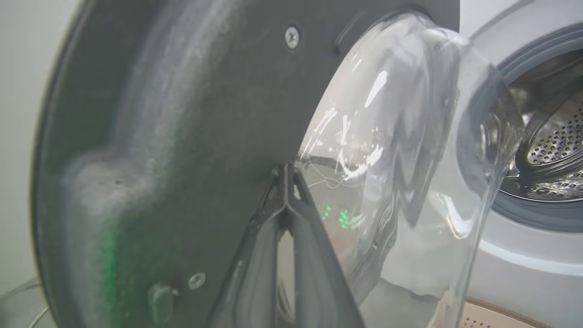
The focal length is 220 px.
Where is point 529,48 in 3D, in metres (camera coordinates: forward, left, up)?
(0.314, -0.363, 0.165)

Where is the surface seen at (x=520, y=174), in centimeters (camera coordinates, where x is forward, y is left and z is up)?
(40.1, -43.4, -3.1)

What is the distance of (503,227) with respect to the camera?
0.42 metres

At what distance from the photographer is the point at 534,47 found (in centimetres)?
31.1

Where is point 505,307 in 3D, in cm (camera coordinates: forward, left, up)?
(45.4, -47.1, -32.4)

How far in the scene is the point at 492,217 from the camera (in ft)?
1.40

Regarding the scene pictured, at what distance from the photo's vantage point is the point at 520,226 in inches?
15.86

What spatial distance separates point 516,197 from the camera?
16.30 inches

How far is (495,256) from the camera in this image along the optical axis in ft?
1.41

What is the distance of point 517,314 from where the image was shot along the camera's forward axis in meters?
0.44

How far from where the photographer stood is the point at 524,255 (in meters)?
0.41

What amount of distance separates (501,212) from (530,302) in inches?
8.45

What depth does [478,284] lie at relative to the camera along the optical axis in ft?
1.54

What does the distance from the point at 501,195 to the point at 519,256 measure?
0.425 ft
